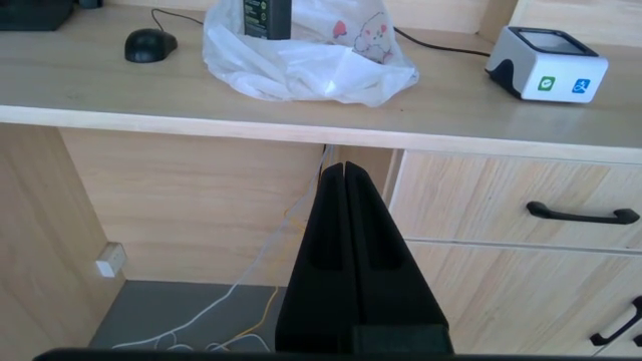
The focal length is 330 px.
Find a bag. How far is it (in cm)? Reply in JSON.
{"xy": [342, 63], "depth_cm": 28.1}
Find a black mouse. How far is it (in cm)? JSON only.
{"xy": [150, 44], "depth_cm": 43.6}
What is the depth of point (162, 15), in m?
0.643
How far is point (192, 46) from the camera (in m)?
0.506
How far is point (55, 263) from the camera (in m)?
0.885
